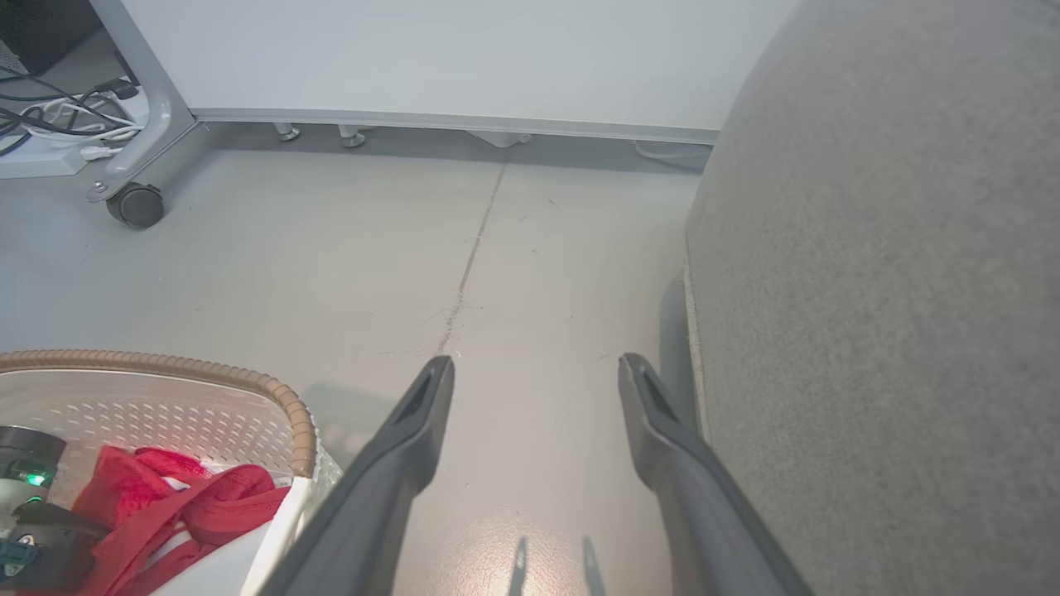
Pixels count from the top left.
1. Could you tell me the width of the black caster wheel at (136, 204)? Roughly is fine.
Approximately 61 millimeters.
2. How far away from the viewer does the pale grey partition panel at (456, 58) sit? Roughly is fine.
Approximately 496 millimeters.
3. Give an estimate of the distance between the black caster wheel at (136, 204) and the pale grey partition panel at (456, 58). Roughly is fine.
Approximately 459 millimeters.
